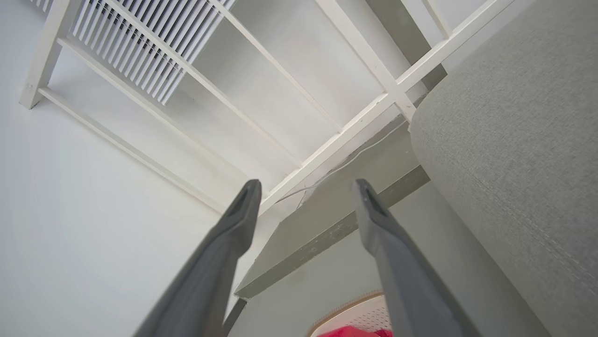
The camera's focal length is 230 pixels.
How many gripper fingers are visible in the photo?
Two fingers
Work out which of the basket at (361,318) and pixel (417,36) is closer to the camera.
basket at (361,318)
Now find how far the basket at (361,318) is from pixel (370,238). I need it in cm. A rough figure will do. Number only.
51
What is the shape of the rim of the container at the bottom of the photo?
The visible part of the rim is curved.
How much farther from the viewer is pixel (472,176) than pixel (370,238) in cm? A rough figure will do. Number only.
18
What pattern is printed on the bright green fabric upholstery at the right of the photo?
The upholstery at the right is not bright green and has no printed pattern; it is plain grey.
